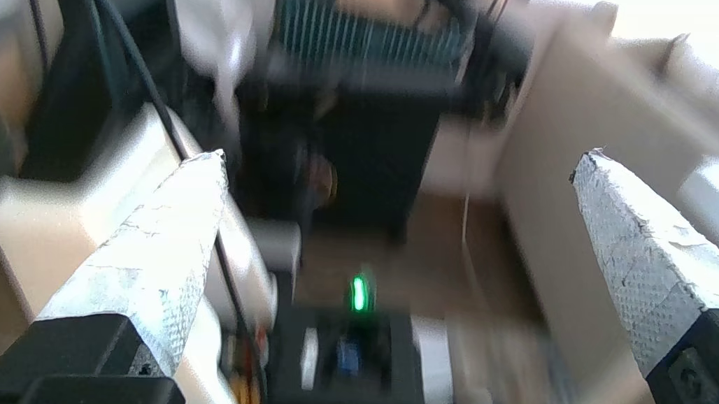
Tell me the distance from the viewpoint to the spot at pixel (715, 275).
8.3 cm
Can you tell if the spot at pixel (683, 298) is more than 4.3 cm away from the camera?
yes
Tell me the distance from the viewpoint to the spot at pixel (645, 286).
9.3 cm
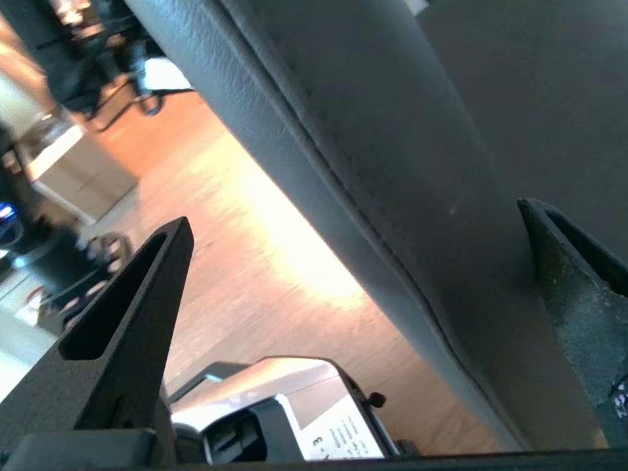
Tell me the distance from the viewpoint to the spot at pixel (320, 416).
60.2 cm
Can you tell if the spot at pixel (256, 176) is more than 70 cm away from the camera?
yes
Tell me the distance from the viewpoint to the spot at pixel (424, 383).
79.2 cm
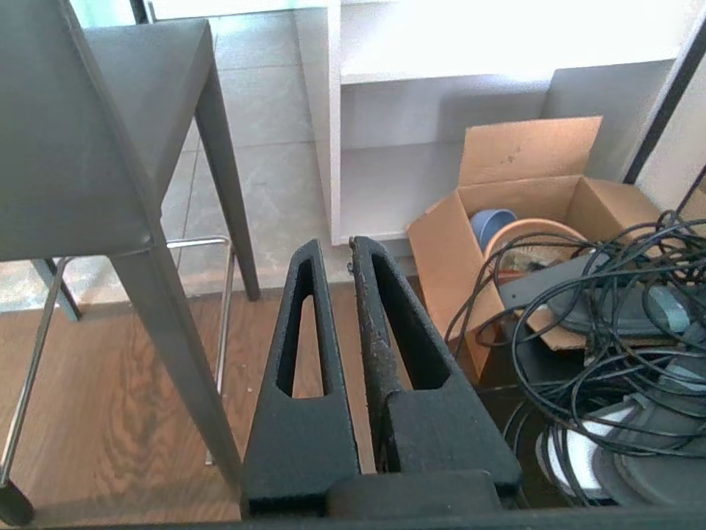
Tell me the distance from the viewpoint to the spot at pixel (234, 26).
212.2 cm
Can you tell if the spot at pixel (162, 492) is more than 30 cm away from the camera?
yes
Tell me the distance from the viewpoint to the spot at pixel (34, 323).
93.7 cm
